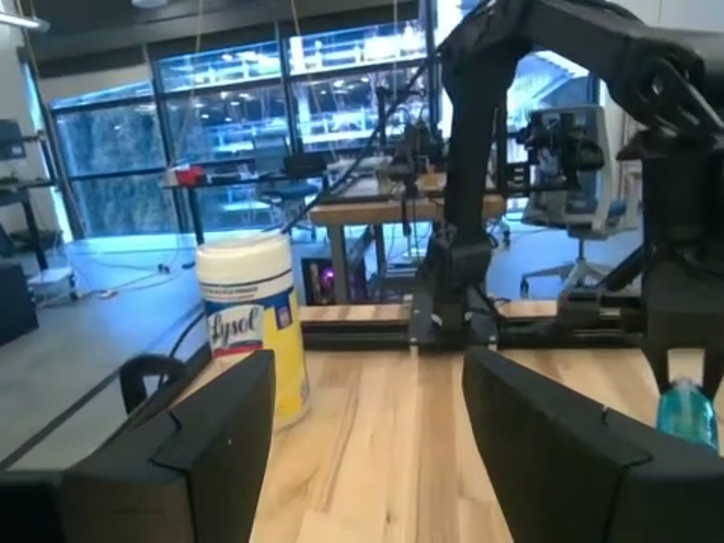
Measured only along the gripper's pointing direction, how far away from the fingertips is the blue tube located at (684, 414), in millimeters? I'd say 211 millimeters.
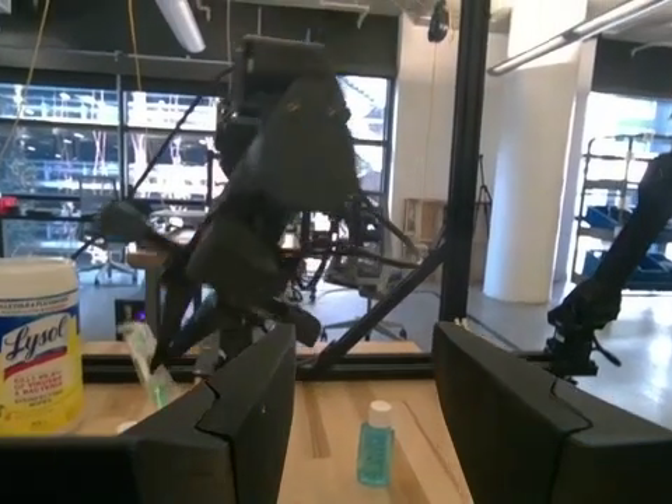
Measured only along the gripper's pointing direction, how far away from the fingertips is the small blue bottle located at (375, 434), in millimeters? I'd say 287 millimeters.
